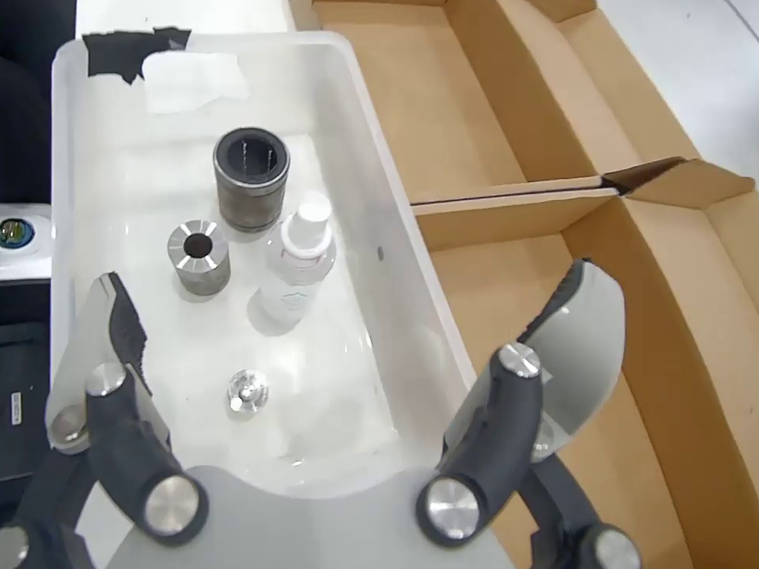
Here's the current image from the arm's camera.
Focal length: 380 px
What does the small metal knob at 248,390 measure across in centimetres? About 2.6 centimeters.
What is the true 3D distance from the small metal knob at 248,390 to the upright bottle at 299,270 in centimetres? About 10.5 centimeters.
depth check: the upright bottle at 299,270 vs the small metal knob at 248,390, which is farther The small metal knob.
